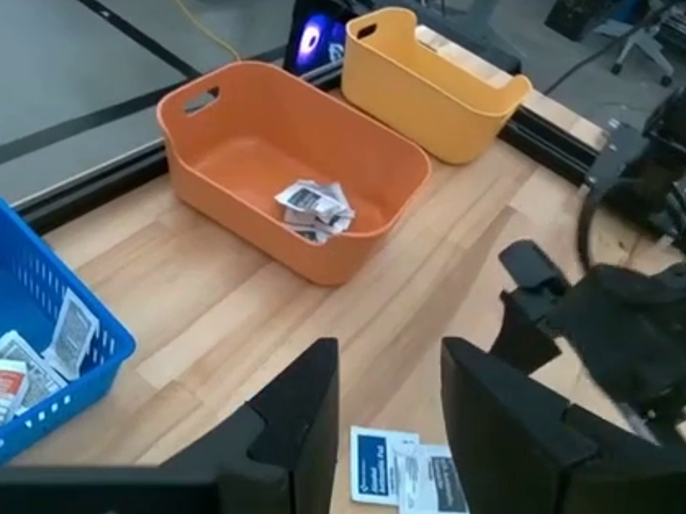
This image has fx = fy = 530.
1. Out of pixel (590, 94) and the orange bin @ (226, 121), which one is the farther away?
Pixel (590, 94)
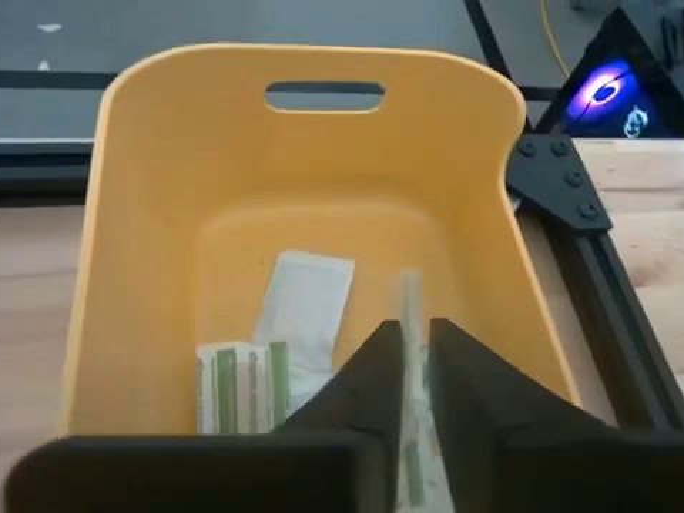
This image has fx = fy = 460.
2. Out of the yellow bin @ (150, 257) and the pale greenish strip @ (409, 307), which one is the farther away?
The pale greenish strip
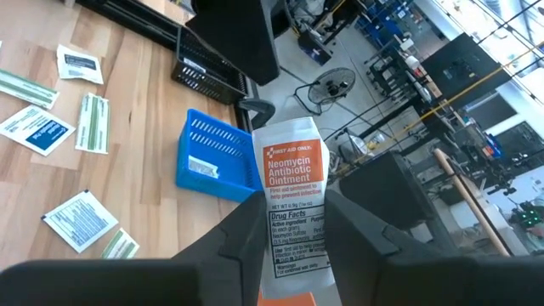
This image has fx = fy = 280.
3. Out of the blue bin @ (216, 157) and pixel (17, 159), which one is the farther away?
The blue bin @ (216, 157)
